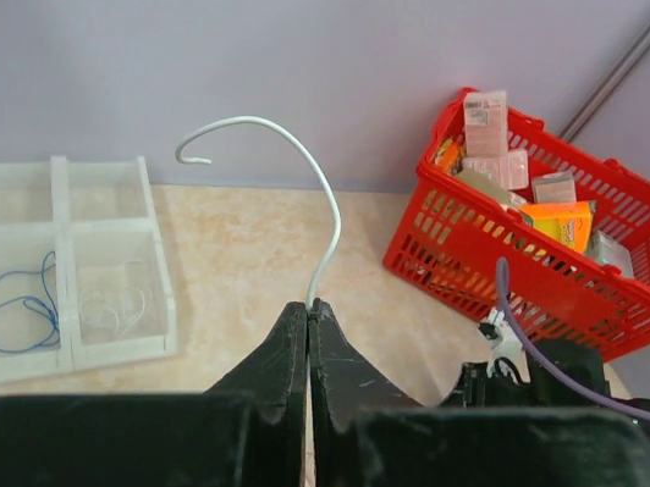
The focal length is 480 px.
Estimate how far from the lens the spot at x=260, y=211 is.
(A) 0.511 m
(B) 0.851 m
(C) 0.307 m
(B) 0.851 m
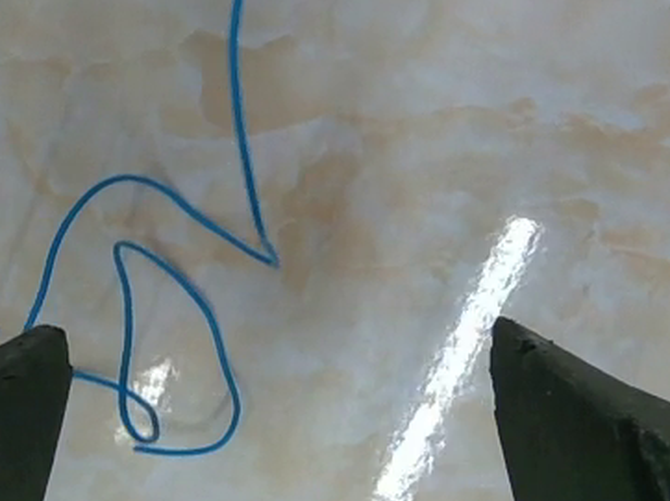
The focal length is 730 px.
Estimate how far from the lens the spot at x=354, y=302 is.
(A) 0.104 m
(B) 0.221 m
(B) 0.221 m
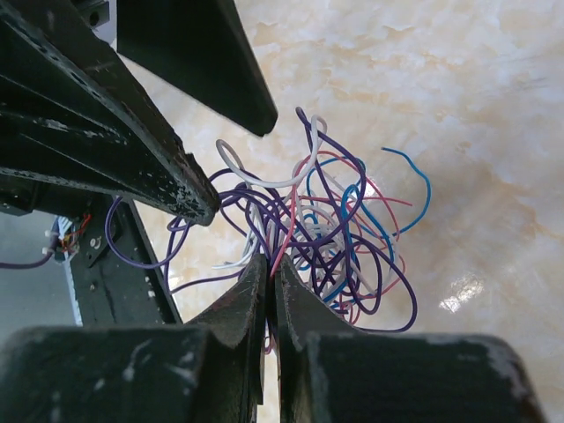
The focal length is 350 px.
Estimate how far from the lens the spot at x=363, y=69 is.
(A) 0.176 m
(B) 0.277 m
(B) 0.277 m
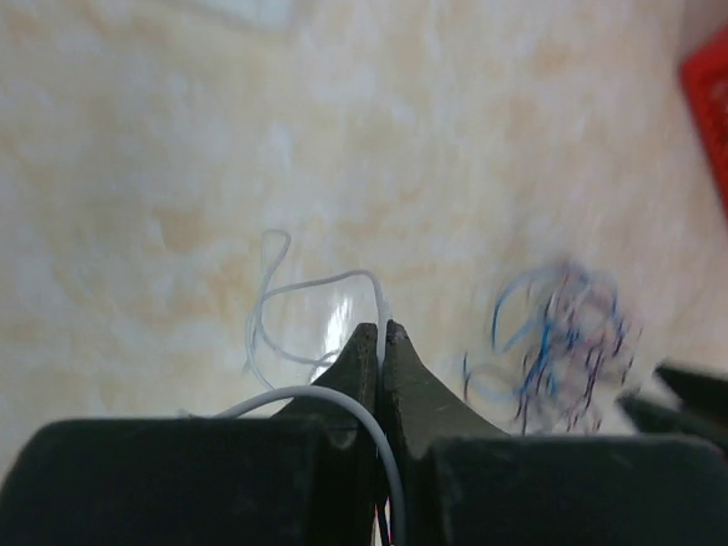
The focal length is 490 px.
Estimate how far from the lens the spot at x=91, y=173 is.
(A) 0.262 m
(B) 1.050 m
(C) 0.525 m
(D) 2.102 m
(A) 0.262 m
